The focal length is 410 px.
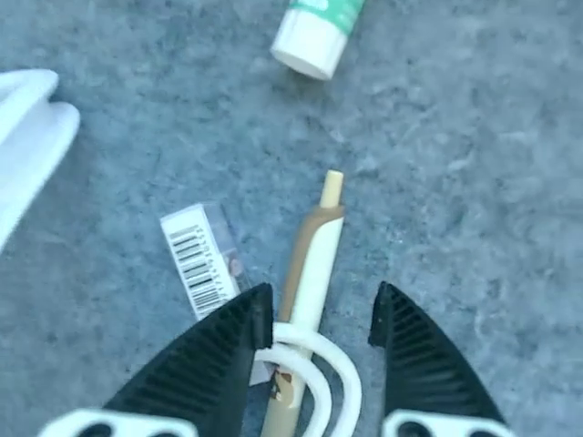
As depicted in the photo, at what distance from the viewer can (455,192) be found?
12.7 centimetres

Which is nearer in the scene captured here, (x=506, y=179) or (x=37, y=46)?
(x=506, y=179)

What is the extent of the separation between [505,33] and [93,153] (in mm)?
143

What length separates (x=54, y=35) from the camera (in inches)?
5.98

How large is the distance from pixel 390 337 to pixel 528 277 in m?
0.053

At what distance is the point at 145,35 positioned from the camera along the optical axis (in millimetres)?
144

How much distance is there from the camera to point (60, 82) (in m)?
0.153

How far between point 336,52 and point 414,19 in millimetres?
28

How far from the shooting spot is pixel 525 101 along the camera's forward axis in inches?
4.76

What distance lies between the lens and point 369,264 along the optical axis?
13.4 centimetres

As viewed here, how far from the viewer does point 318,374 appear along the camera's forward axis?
13.3 cm

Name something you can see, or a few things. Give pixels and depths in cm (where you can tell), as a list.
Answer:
- cream-and-brown plastic pen [309, 264]: 13.0 cm
- white barcode tag [201, 254]: 13.1 cm
- white looped cord [350, 377]

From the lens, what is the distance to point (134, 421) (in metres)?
0.072

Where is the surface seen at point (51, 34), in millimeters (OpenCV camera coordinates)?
(-94, -69, 152)

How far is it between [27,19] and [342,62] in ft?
0.399

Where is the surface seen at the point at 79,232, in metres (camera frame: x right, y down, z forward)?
(-0.085, 0.005, 0.156)

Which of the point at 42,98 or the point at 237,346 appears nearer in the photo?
the point at 237,346
